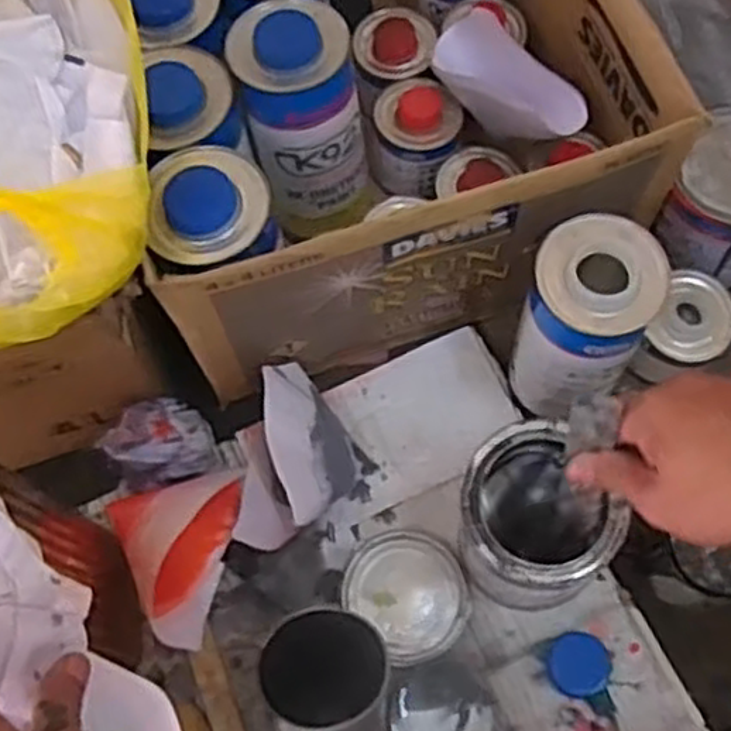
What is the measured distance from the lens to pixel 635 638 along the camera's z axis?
2.211ft

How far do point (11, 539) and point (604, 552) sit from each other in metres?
0.343

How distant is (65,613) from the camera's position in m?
0.473

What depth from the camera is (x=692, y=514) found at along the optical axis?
44.9 cm

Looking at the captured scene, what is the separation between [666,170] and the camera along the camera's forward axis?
0.619 metres

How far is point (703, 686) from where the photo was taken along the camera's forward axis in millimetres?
673

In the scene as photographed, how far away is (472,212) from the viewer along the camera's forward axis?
1.946ft

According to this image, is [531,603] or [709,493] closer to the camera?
[709,493]

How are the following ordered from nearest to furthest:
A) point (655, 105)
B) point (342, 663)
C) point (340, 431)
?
point (342, 663) → point (655, 105) → point (340, 431)

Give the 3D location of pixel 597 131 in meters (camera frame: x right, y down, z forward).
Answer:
(0.189, -0.190, 0.745)

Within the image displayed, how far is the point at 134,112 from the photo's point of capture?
0.532 meters

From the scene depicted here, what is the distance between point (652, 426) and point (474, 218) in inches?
7.88

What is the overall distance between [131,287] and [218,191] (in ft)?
0.262

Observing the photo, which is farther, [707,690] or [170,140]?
[707,690]

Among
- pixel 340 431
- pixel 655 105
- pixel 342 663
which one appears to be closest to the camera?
pixel 342 663

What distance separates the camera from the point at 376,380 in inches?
29.57

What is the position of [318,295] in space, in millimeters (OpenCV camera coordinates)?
(-31, -47, 626)

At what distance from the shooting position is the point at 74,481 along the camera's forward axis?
2.377 ft

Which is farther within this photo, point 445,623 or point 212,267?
point 445,623

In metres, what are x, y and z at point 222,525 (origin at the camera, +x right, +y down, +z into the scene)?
(-0.106, 0.119, 0.709)

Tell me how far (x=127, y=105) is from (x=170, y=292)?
112mm

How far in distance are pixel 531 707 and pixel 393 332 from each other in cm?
29.5

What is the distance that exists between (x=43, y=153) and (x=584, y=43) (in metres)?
0.419
